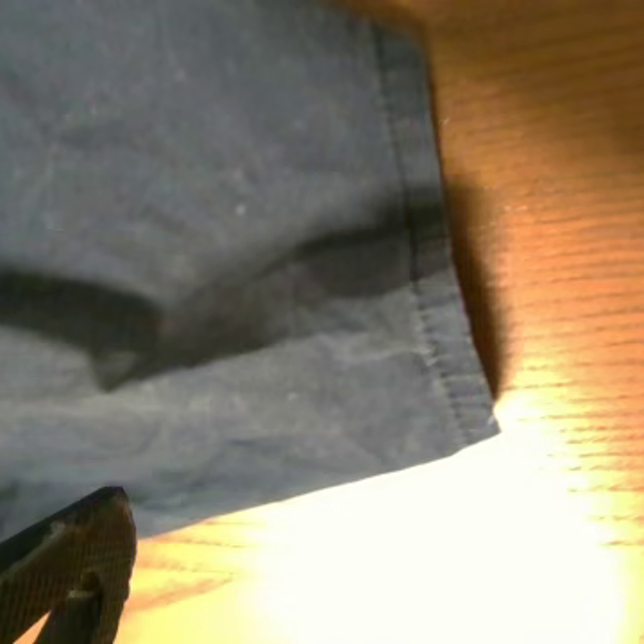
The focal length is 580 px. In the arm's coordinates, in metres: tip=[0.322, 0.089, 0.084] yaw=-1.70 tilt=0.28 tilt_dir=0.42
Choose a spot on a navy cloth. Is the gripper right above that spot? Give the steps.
Navy cloth: pixel (152, 315)
Where the gripper would land: (449, 371)
Gap right in the image: about -0.103 m
Gap up in the image: about 0.015 m
Image right, in the arm's axes = (cos(yaw), sin(yaw)) = (cos(-1.70), sin(-1.70)) = (-0.129, -0.992)
Image up, in the arm's axes = (-sin(yaw), cos(yaw)) = (0.992, -0.129)
Move = gap right * image right + gap up * image up = -0.103 * (-0.129, -0.992) + 0.015 * (0.992, -0.129) = (0.028, 0.100) m
Target = tip + move = (0.322, 0.089) + (0.028, 0.100) = (0.350, 0.189) m
Distance to move = sqrt(0.028^2 + 0.100^2) = 0.104 m
Lined up (within 0.02 m)? 0.104 >= 0.02, so no
